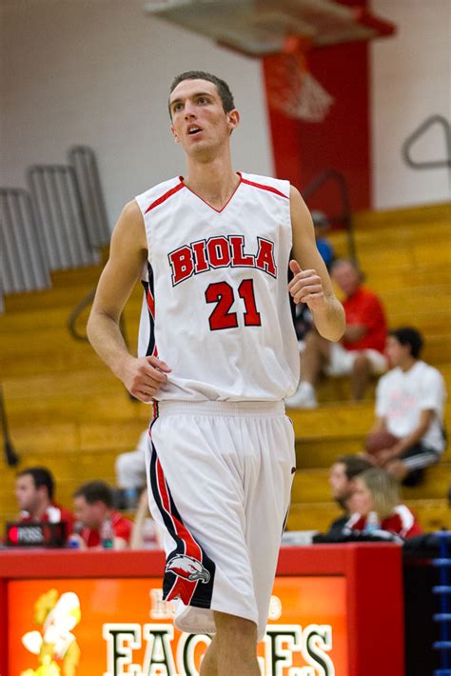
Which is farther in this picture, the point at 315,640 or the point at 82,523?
the point at 82,523

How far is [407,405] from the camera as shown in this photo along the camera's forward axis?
17.9m

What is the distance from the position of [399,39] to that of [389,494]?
1408cm

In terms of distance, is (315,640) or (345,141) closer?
(315,640)

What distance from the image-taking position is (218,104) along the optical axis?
287 inches

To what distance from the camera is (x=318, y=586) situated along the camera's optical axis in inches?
366

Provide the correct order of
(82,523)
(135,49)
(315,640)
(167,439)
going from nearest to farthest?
(167,439), (315,640), (82,523), (135,49)

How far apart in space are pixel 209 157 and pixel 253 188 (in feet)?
0.77

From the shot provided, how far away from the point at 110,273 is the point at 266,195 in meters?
0.54

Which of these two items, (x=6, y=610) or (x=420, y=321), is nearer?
(x=6, y=610)

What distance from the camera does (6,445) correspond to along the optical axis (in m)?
22.6

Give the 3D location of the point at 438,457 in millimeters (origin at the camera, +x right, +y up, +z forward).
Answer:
(1555, -873, 17558)

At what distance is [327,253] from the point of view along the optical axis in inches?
872

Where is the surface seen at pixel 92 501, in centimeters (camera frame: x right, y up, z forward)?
(-85, -105, 1545)

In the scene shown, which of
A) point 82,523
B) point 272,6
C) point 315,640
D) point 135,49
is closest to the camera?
point 315,640

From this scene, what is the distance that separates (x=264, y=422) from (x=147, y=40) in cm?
2281

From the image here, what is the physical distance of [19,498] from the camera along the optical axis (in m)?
16.6

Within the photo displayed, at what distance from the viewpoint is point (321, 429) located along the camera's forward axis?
19.7 meters

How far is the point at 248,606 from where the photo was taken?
21.9 ft

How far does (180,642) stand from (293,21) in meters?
15.1

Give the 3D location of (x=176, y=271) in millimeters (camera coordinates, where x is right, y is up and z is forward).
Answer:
(-146, 197, 7154)

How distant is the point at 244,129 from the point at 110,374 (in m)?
5.19

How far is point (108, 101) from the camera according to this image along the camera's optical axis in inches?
1186
